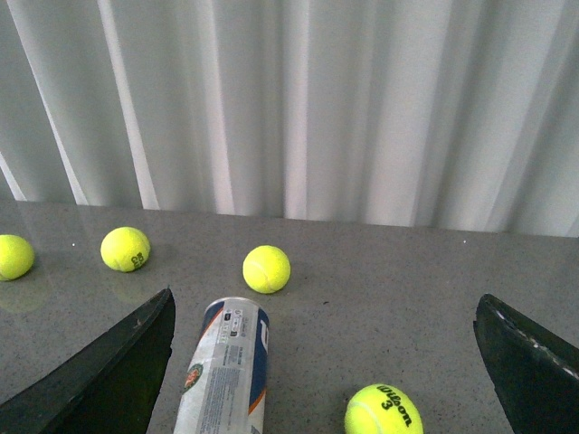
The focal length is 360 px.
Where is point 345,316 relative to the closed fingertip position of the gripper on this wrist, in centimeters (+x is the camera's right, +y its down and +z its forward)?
(6.7, 10.6, 38.8)

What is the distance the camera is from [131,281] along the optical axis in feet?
1.796

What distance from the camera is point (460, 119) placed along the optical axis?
617mm

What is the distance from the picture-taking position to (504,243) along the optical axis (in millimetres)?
650

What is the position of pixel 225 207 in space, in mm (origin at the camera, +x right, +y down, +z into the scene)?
(-130, -28, 732)

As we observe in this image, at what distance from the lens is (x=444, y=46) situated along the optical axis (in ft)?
1.724

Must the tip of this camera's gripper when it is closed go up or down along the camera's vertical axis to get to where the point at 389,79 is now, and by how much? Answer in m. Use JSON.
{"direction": "up", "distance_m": 0.251}

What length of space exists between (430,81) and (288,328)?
0.426 m

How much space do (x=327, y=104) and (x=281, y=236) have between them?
0.244 meters

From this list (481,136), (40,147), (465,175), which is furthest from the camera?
(40,147)

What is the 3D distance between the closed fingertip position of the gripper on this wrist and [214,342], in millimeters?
291

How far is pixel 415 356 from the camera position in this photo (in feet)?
1.408

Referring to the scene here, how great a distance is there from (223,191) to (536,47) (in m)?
0.559

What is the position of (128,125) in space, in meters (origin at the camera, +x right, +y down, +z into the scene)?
(-0.290, -0.173, 0.643)

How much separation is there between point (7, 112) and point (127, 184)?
24.2 centimetres

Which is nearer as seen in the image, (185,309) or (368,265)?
(185,309)

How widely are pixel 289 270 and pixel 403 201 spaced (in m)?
0.288

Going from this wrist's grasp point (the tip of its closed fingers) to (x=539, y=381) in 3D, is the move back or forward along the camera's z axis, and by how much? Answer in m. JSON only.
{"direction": "back", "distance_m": 0.024}

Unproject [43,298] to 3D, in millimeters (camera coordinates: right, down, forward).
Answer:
(-354, 111, 513)

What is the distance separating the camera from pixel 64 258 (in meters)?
0.597

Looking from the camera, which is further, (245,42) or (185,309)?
(245,42)

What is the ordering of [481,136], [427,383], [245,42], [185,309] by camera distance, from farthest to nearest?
[481,136], [245,42], [185,309], [427,383]

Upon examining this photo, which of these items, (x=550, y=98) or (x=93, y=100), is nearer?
(x=550, y=98)

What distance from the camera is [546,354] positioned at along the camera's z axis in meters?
0.075

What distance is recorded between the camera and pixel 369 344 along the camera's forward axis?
17.53 inches

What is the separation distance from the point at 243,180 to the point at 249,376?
42.5cm

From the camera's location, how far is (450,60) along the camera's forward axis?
550 millimetres
